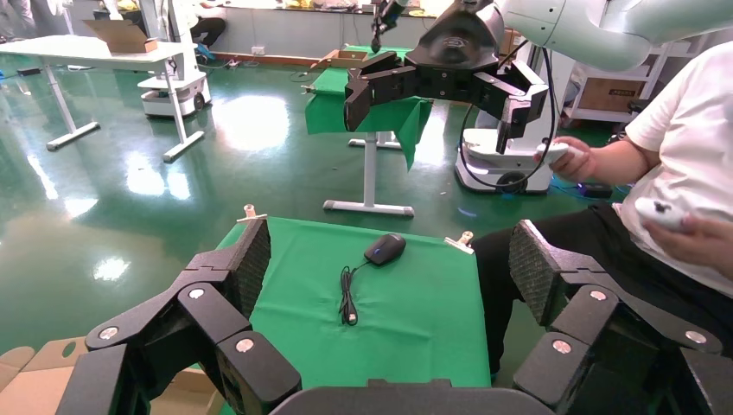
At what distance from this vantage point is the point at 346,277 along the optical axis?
0.781 meters

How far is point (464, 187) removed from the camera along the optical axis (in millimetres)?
2635

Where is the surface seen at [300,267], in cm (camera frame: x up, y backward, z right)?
(-11.9, -80.5, -14.3)

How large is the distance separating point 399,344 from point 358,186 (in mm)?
2055

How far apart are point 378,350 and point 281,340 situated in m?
0.170

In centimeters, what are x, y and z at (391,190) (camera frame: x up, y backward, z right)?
(14.5, -256.9, 16.1)

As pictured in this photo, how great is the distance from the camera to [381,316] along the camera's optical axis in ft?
2.332

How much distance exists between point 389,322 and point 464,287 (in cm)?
18.6

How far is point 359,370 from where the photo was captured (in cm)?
61.6

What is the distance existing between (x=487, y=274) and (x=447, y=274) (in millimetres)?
96

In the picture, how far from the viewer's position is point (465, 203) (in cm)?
247.0

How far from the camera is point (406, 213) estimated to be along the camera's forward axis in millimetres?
2297

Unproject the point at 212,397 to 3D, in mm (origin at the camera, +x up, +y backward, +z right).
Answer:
(-278, -559, -232)

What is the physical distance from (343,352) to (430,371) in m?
0.149

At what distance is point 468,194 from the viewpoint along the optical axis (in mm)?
2566

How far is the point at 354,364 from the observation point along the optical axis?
62.5 cm

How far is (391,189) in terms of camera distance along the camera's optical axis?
2569 mm

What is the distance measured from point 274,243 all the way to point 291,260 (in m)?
0.072
